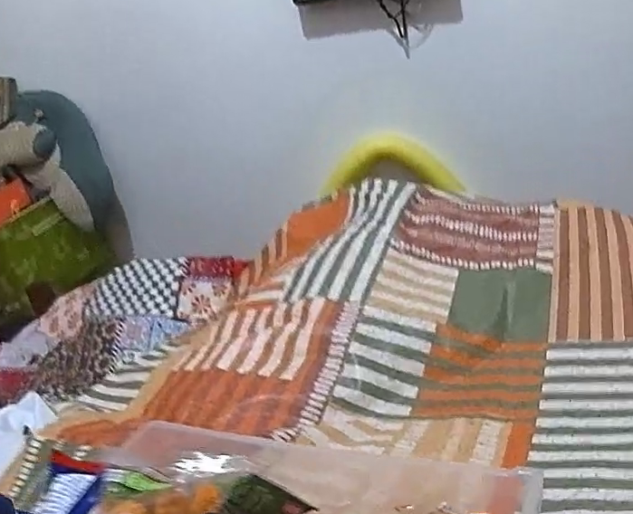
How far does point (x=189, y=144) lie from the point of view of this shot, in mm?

1664 millimeters or so.

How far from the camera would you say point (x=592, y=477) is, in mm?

That's 334 millimeters.

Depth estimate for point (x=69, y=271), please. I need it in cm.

Roughly 162.1 centimeters.

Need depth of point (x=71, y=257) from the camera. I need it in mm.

It's 1635 millimeters away.

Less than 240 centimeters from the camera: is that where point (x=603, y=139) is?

Yes

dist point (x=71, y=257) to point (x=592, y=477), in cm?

~162.1 centimeters

